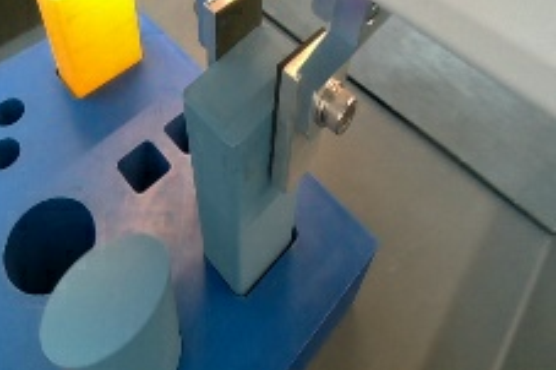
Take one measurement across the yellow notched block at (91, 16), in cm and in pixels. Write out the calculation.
Real span ≈ 5.1 cm
Edges: (48, 30), (137, 3)
Span in the image = √((137 - 48)² + (30 - 3)²) = 93 px
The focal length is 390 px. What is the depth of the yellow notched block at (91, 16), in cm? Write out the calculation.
Depth = focal length · real span / span in the image = 390 · 5.1 / 93 = 21.4 cm
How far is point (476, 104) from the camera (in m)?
0.279
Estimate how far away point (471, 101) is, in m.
0.280
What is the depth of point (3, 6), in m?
0.326
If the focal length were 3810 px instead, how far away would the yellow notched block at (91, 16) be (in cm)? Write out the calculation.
Depth = focal length · real span / span in the image = 3810 · 5.1 / 93 = 208.9 cm
